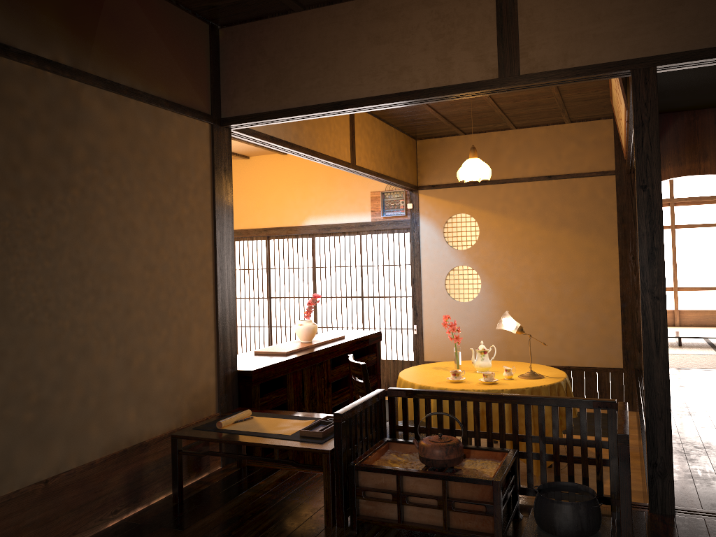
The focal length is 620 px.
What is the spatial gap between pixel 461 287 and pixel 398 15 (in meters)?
6.56

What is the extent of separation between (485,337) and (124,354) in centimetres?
478

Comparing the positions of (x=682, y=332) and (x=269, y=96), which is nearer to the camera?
(x=269, y=96)

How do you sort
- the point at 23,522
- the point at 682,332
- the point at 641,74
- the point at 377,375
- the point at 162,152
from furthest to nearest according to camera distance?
the point at 682,332, the point at 377,375, the point at 162,152, the point at 641,74, the point at 23,522

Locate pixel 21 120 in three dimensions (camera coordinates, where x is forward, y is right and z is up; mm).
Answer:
(2485, -1350, 521)

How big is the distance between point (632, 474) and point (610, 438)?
2.08 m

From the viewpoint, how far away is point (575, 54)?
293cm

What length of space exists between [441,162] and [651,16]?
439cm

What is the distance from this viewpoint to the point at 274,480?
11.0ft

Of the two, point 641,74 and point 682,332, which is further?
point 682,332

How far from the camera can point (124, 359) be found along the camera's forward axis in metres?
2.95

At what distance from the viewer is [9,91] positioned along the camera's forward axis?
8.01ft

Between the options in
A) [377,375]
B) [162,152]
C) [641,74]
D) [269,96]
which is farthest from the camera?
[377,375]

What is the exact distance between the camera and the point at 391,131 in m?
6.53

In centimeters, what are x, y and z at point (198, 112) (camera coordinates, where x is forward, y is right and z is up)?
(352, -90, 79)

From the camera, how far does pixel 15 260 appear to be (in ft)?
7.99

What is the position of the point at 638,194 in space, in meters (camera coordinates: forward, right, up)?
(2.81, 1.27, 0.26)

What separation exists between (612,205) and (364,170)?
106 inches

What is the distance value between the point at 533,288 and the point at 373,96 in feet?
13.4

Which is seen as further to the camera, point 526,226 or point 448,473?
point 526,226

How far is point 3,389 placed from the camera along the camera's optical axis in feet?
7.78

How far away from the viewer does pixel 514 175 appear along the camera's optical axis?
6.85 meters

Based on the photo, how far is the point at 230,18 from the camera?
361 cm
